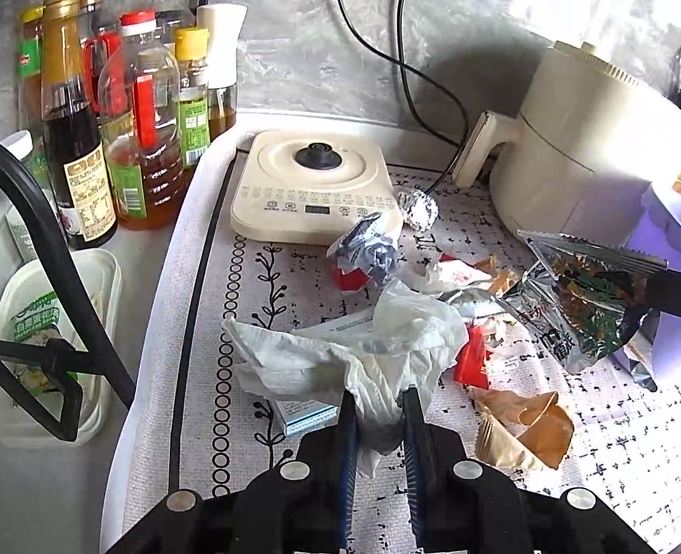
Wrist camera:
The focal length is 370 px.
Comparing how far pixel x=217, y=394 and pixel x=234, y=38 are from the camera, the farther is pixel x=234, y=38.
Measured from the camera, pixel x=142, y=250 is 13.0 inches away.
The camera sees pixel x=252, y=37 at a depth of 15.9 inches.
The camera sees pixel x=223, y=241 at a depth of 13.9 inches.
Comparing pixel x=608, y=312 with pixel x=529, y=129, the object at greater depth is pixel x=529, y=129.
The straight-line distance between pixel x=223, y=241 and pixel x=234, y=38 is 9.5 inches.
